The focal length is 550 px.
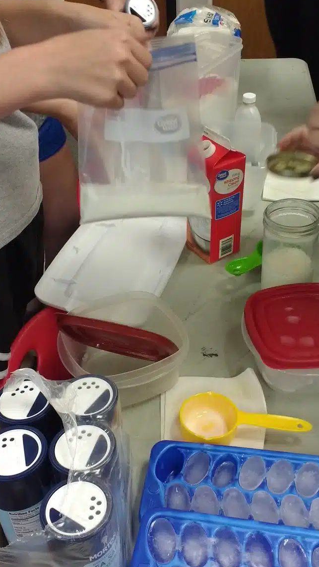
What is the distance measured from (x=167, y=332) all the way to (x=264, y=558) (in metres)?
0.31

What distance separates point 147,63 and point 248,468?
441mm

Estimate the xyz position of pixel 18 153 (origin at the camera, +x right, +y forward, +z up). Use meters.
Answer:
(-0.18, 0.69, 0.16)

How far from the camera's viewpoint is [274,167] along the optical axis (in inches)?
38.1

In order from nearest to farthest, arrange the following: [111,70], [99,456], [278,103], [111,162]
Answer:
1. [99,456]
2. [111,70]
3. [111,162]
4. [278,103]

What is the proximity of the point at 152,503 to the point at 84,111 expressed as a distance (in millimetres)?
467

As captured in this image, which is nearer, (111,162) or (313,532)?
(313,532)

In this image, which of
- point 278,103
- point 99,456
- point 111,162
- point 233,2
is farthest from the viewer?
point 233,2

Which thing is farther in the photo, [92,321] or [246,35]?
[246,35]

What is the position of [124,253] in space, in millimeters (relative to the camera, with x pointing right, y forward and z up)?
(-52, 832, 45)

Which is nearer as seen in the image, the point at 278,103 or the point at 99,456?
the point at 99,456

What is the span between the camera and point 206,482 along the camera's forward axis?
506 mm

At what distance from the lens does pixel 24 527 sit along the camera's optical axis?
409 mm

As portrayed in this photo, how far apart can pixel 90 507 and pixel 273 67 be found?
4.18ft

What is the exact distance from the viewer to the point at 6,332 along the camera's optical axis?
718 mm

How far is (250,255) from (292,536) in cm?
44

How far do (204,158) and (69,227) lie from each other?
0.38 metres

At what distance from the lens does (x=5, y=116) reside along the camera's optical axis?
0.60m

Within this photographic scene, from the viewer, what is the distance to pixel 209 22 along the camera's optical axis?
1.04 meters

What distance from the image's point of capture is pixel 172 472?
53 cm

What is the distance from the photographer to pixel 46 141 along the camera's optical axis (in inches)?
40.4

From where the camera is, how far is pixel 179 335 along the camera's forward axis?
0.67 m

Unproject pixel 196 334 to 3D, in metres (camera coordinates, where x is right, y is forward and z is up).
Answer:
(0.05, 0.71, -0.07)
